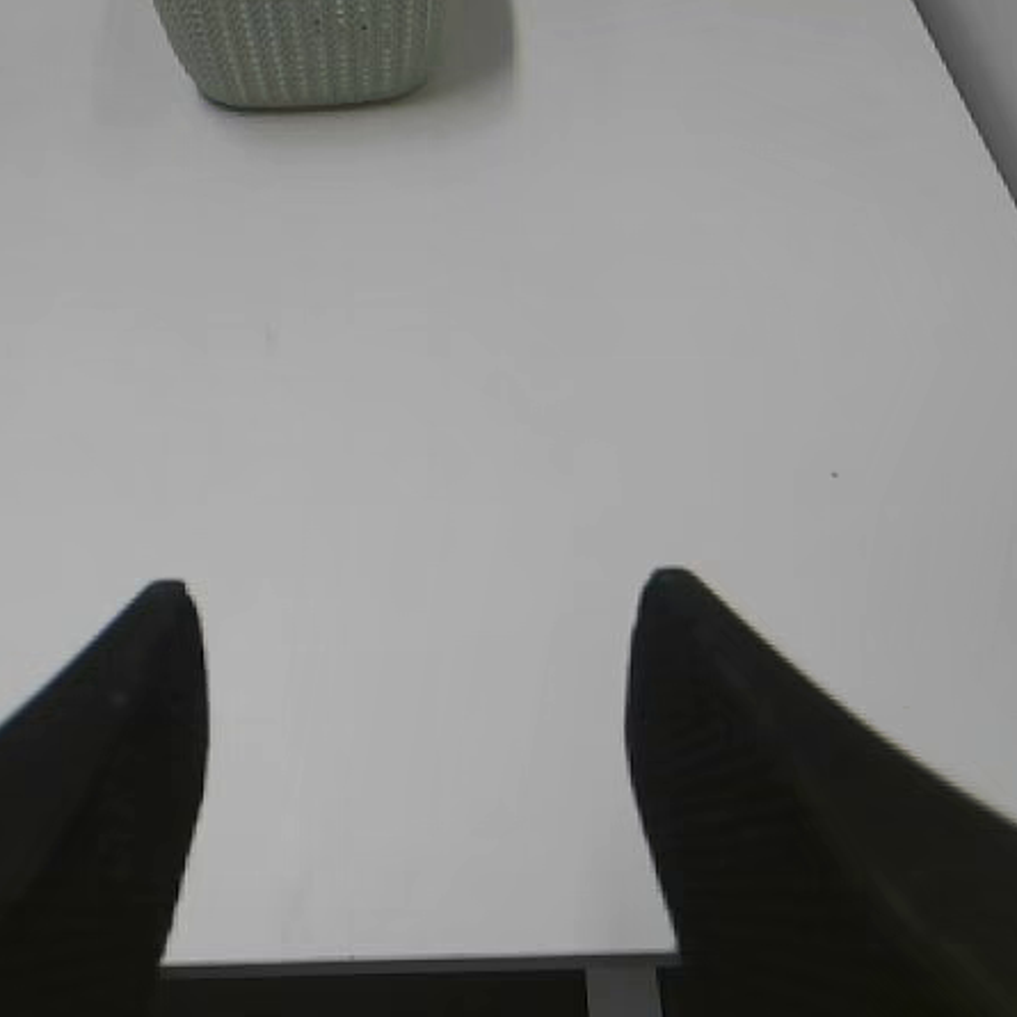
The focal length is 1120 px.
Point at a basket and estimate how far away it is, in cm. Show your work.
Location: (305, 26)
Opposite edges: (158, 15), (442, 15)
Size in pixels = 442 - 158 = 284 px
True size: about 12.7 cm
Distance from the camera = focal length * true size / size in pixels = 1120 * 12.7 / 284 = 50.1 cm
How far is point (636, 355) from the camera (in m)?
0.442
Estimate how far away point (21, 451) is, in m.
0.419
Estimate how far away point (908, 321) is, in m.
0.450
